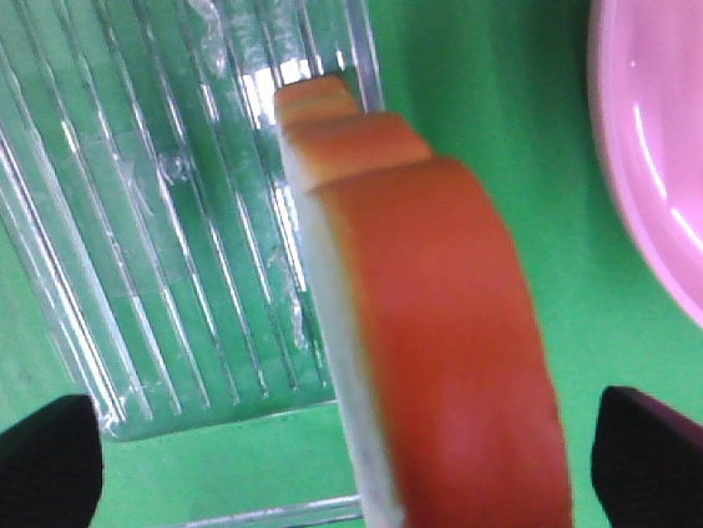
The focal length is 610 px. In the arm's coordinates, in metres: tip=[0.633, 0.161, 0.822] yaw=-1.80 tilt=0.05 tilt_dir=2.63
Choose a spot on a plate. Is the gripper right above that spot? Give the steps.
Plate: at (666, 56)
Spot straight below the gripper: (346, 261)
Error right in the picture ~ 0.085 m
Error up in the picture ~ 0.066 m
Picture right, in the arm's axes = (cos(yaw), sin(yaw)) = (cos(-1.80), sin(-1.80)) = (-0.227, -0.974)
Picture up, in the arm's axes = (-sin(yaw), cos(yaw)) = (0.974, -0.227)
Move = error right * picture right + error up * picture up = 0.085 * (-0.227, -0.974) + 0.066 * (0.974, -0.227) = (0.045, -0.098) m
New position = tip + move = (0.633, 0.161) + (0.045, -0.098) = (0.678, 0.063) m
Distance to move = sqrt(0.045**2 + (-0.098)**2) = 0.108 m
Lined up (within 0.02 m)? 0.108 >= 0.02, so no
